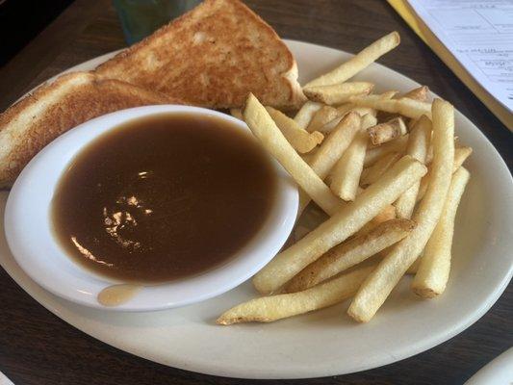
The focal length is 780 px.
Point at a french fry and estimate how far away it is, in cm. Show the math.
Location: (423, 220)
Opposite edges: (367, 320), (453, 109)
Span in the image = sqrt((453 - 367)^2 + (320 - 109)^2) = 228 px
Physical span: about 9.8 cm
Depth = focal length * physical span / span in the image = 780 * 9.8 / 228 = 33.5 cm
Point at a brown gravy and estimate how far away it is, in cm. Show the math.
Location: (163, 198)
Opposite edges: (53, 225), (272, 169)
Span in the image = sqrt((272 - 53)^2 + (225 - 169)^2) = 226 px
Physical span: about 10.3 cm
Depth = focal length * physical span / span in the image = 780 * 10.3 / 226 = 35.5 cm
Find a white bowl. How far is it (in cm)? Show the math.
Location: (86, 282)
Opposite edges: (5, 216), (285, 239)
Span in the image = sqrt((285 - 5)^2 + (239 - 216)^2) = 281 px
Physical span: about 11.9 cm
Depth = focal length * physical span / span in the image = 780 * 11.9 / 281 = 33.0 cm
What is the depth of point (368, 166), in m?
0.384
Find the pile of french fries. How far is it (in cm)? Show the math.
Location: (359, 193)
Opposite edges: (330, 303), (397, 35)
Span in the image = sqrt((397 - 330)^2 + (303 - 35)^2) = 276 px
Physical span: about 12.5 cm
Depth = focal length * physical span / span in the image = 780 * 12.5 / 276 = 35.3 cm
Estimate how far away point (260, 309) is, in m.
0.321
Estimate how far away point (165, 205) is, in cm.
35.1
